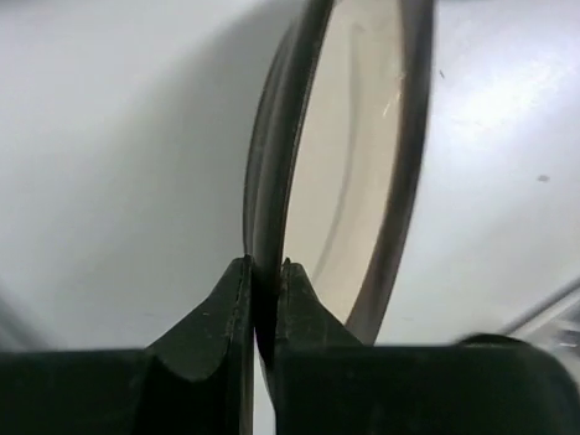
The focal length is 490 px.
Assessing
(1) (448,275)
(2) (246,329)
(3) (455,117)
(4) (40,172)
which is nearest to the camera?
(2) (246,329)

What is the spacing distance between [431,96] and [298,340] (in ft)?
0.816

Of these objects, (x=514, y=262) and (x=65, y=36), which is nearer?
(x=65, y=36)

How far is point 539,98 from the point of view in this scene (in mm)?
311

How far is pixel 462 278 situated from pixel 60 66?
11.40 inches

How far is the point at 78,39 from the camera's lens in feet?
0.845

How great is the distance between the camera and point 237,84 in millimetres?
278

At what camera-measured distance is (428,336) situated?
0.356m

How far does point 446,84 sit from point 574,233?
15.3 centimetres

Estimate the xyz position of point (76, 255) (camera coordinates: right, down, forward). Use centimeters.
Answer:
(-13.0, 2.3, 29.5)

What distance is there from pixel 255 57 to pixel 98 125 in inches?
3.81

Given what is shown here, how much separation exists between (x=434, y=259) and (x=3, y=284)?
0.910 feet

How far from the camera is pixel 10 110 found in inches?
10.38

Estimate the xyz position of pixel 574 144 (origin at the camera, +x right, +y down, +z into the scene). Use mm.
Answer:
(195, -50, 326)

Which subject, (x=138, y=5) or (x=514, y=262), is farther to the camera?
(x=514, y=262)

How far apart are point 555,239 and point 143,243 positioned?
0.288 meters

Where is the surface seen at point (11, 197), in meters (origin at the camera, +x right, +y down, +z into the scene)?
(-0.159, -0.011, 0.278)

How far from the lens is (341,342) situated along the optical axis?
0.279 feet

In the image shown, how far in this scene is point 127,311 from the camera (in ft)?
1.024

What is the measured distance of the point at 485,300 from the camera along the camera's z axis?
1.163 ft

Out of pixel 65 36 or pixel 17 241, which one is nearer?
pixel 65 36

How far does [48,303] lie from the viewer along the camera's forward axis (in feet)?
0.991

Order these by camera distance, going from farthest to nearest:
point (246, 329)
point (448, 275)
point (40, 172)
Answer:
point (448, 275) > point (40, 172) > point (246, 329)
